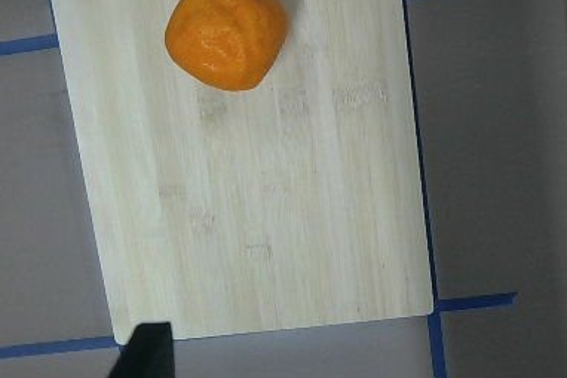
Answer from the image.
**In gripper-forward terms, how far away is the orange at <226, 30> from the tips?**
10.0 in.

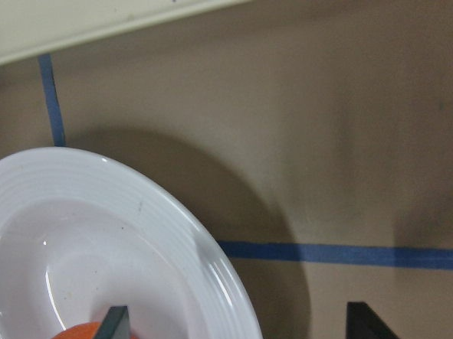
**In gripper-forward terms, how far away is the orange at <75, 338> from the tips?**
1.5 in.

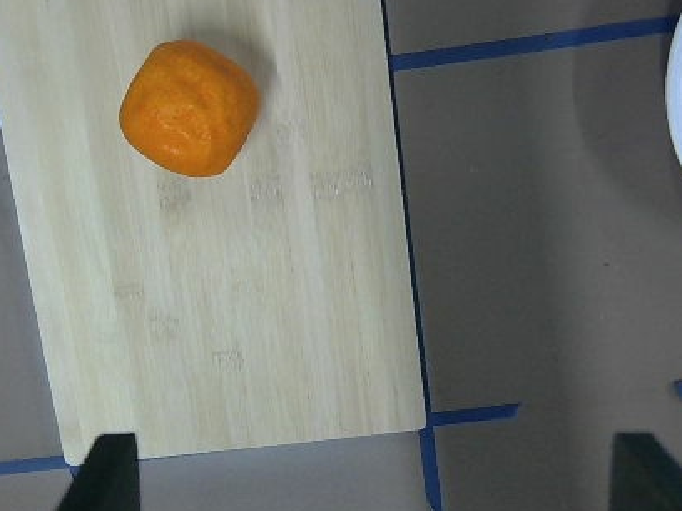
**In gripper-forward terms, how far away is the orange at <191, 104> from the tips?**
9.9 in.

